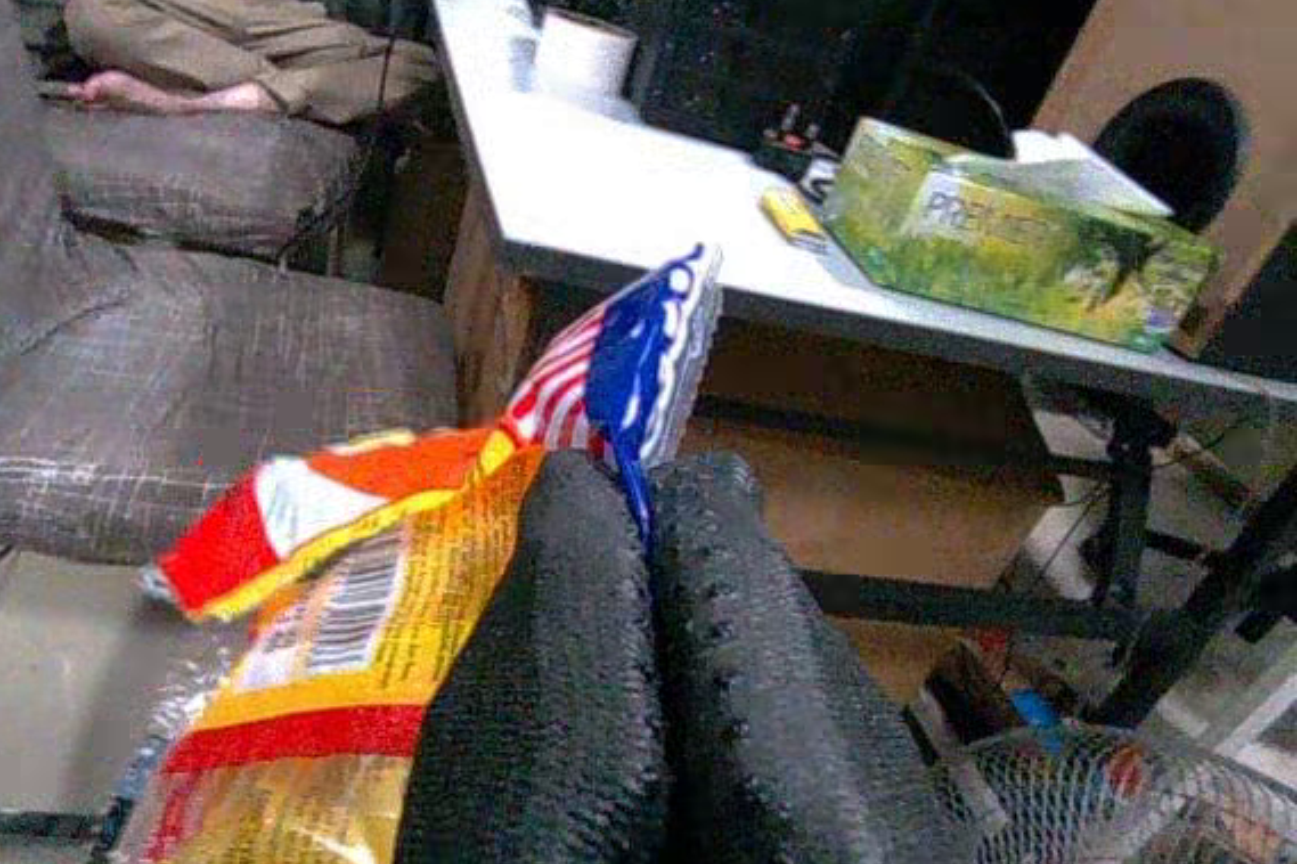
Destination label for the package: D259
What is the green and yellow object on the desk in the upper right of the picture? A box of tissues
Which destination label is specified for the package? The specified destination label is D259.
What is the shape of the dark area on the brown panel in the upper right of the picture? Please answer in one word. Round
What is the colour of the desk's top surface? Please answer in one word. White
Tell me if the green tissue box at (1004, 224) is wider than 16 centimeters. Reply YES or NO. NO
